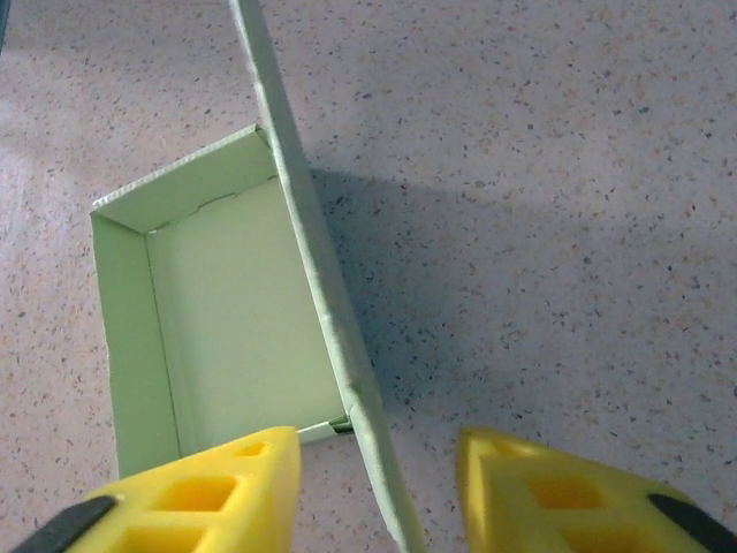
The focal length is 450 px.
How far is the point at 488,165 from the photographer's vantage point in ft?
0.751

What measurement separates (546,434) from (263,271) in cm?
16.2

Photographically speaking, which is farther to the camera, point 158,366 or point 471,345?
point 158,366

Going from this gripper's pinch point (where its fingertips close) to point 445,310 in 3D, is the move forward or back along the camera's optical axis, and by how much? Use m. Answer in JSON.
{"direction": "forward", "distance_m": 0.125}

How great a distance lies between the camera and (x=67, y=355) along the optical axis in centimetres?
26.9

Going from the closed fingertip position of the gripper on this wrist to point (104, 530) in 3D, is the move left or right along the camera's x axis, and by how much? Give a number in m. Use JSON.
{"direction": "left", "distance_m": 0.036}

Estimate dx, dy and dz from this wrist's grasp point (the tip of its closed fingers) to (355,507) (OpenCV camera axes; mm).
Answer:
(-8, 70, 114)

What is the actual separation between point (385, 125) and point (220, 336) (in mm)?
148

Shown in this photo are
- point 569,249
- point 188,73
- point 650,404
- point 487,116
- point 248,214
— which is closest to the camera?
point 650,404

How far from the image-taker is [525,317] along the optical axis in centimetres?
20.7

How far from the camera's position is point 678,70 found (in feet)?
0.706

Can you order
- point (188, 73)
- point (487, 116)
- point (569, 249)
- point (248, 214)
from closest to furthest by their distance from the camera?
point (569, 249) < point (487, 116) < point (248, 214) < point (188, 73)

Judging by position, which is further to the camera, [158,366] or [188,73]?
[188,73]

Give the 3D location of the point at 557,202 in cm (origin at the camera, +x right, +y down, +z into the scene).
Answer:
(9.0, -3.8, 21.6)

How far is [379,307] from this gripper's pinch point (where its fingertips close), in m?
0.135

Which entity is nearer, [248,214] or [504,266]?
[504,266]

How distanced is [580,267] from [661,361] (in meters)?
0.051

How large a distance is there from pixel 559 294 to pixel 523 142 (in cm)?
8.0

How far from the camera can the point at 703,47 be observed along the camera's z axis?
21.5 cm

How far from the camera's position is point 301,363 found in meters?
0.230

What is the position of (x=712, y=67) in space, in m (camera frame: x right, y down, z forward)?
(0.162, -0.101, 0.211)

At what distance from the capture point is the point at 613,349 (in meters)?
0.195

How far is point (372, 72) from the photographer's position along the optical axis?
260 mm

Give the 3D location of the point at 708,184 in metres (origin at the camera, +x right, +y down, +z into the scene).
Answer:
(0.152, -0.043, 0.200)

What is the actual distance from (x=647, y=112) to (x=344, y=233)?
0.522 ft

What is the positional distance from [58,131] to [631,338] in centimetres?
38.0

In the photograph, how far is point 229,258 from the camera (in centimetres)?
25.5
